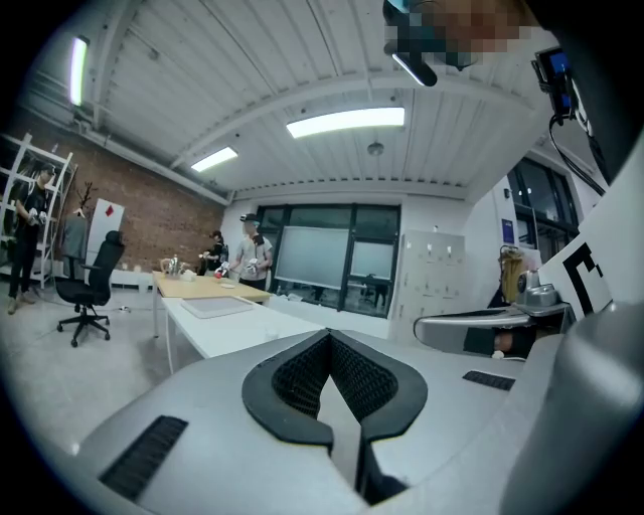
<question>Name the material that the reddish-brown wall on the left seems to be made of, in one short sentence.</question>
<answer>The wall seems to be made of brick.</answer>
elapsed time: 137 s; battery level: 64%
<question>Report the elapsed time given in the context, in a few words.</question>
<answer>137 seconds</answer>
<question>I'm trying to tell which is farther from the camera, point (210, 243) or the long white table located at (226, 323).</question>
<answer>point (210, 243)</answer>
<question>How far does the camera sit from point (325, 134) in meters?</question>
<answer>1.72</answer>
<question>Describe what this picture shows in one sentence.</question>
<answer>A wide-angle view from a gripper shows a bright room with a few people standing around, tables, an office chair, and large windows at the back.</answer>
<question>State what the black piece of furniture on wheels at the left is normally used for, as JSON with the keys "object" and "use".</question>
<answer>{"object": "office chair", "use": "sitting, usually at a desk"}</answer>
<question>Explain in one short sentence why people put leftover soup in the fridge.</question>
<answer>Keeping it cold slows the growth of bacteria, so it stays safe to eat for longer.</answer>
